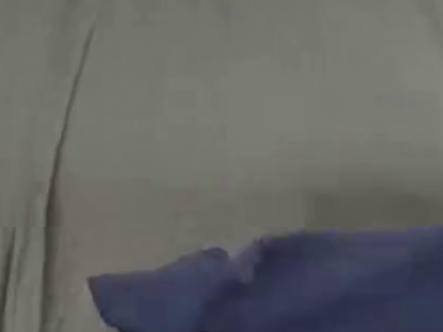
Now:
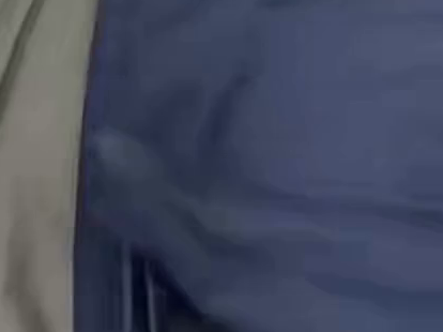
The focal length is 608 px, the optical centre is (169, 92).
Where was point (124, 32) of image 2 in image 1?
out of view
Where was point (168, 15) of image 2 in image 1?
out of view
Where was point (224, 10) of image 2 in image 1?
out of view
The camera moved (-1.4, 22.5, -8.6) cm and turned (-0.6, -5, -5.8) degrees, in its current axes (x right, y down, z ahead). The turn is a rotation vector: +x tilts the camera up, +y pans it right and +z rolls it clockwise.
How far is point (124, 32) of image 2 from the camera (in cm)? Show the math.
Match in image 1: out of view, so can't triangulate
Estimated depth ≈ 32.1 cm
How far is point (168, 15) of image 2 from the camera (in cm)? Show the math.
Match in image 1: out of view, so can't triangulate
Estimated depth ≈ 33.6 cm
